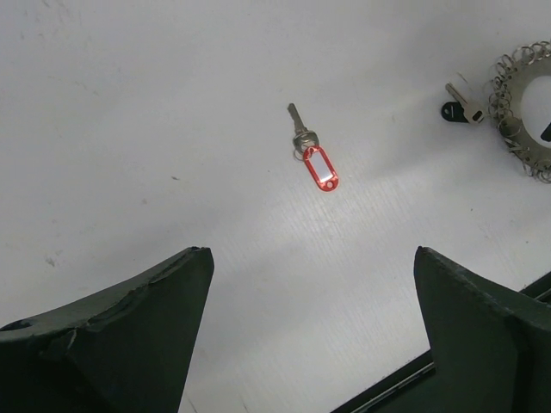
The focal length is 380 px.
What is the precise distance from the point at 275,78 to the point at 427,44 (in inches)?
6.74

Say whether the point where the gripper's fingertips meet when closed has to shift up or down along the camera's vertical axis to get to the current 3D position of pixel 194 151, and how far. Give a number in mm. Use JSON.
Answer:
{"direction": "up", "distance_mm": 73}

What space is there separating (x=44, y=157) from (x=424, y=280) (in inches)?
14.41

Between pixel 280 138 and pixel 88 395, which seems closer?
pixel 88 395

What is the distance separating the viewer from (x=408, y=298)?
36.9 cm

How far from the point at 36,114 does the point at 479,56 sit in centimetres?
45.5

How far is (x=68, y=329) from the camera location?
2.85 inches

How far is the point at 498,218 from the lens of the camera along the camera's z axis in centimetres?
37.8

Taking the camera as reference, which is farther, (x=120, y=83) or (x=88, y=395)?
(x=120, y=83)

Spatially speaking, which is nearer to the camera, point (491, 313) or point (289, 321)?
point (491, 313)

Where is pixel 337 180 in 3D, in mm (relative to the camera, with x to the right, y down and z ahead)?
(64, -27, 375)

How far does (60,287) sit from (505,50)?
519 millimetres

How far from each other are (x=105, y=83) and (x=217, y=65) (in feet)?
0.352

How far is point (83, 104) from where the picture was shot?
0.373 metres

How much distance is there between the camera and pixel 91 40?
378mm

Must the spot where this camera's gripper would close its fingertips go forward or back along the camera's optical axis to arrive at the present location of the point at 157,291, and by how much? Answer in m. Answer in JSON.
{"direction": "back", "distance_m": 0.044}

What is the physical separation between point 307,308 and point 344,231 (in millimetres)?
85

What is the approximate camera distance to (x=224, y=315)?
36.3cm

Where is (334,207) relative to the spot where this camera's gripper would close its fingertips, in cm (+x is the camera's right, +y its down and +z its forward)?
(4.6, -1.8, 22.5)

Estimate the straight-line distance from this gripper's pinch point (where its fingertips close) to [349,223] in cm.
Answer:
23.3

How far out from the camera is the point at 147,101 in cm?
37.5

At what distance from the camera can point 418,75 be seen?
38.7 centimetres

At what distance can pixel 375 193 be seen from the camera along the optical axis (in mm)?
376

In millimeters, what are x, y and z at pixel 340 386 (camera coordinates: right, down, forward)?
(64, 178, 361)

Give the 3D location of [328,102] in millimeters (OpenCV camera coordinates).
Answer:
(55, -106, 381)
